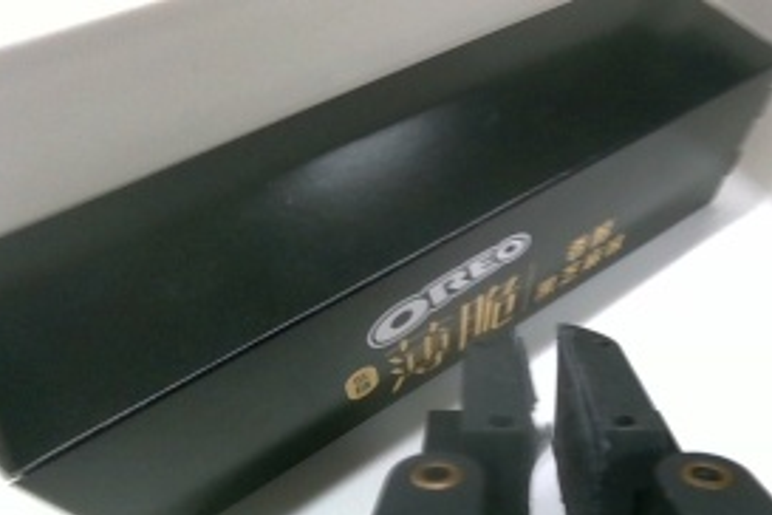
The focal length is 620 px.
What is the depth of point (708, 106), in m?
0.149
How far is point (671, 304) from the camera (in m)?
0.180
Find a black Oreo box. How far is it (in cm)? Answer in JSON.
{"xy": [188, 326], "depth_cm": 10.7}
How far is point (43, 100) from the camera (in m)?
0.112
